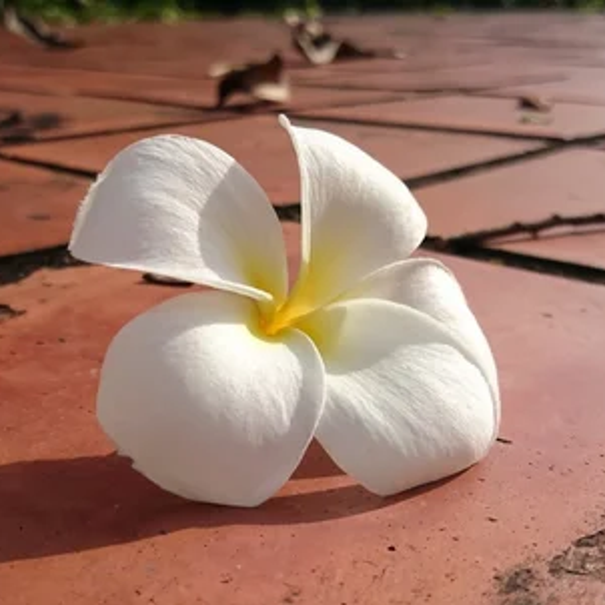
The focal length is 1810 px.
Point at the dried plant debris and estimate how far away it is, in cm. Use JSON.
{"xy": [327, 45], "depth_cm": 98.5}
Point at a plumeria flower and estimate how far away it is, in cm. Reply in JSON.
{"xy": [275, 337], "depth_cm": 28.3}
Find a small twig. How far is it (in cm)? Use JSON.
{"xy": [595, 221], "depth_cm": 41.0}
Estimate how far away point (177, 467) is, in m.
0.269
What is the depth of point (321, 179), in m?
0.290
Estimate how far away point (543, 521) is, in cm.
27.4
